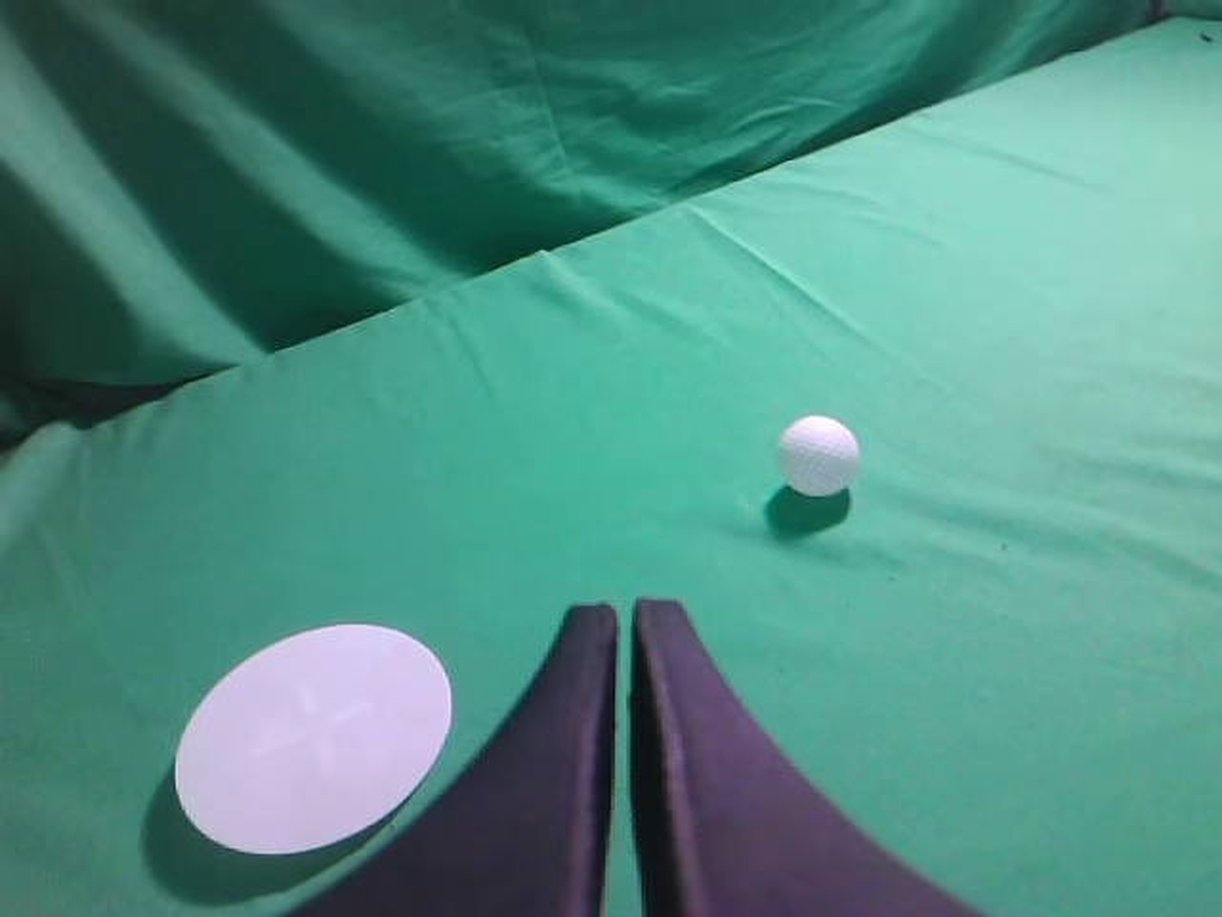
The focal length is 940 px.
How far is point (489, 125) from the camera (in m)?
0.761
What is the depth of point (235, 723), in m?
0.423
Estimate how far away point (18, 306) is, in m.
0.673
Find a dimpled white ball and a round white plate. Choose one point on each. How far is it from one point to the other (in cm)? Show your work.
Dimpled white ball: pixel (821, 457), depth ≈ 45.4 cm
Round white plate: pixel (316, 736), depth ≈ 41.5 cm
Difference in the image plane ≈ 26.1 cm
Depth difference = 45.4 − 41.5 = 3.9 cm
Total distance = √(difference in the image plane² + depth difference²) = √(26.1² + 3.9²) = 26.4 cm
